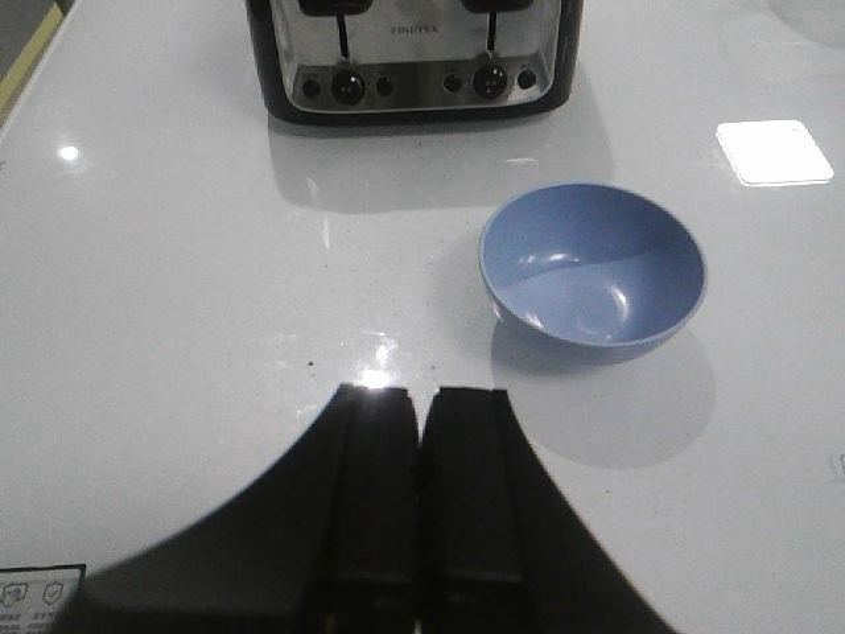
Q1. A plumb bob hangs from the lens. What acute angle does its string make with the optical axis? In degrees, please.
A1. 37

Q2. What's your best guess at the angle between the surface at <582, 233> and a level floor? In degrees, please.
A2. 60

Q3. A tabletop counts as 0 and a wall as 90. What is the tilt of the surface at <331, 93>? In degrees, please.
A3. 69

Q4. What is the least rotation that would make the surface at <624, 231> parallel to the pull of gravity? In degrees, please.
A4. 24

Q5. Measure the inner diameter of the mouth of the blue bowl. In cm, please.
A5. 12.8

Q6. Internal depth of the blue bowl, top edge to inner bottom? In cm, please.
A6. 5.4

